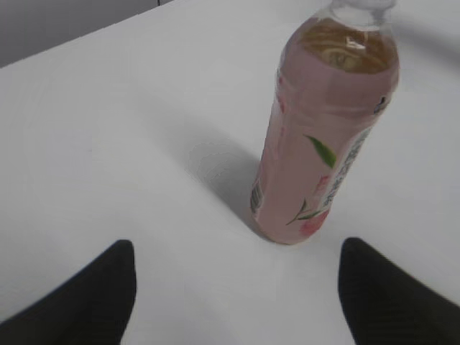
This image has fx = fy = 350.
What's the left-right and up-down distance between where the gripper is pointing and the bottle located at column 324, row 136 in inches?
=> right: 1.9, up: 0.7
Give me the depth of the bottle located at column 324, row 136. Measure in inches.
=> 7.6
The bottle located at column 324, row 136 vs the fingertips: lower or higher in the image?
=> higher
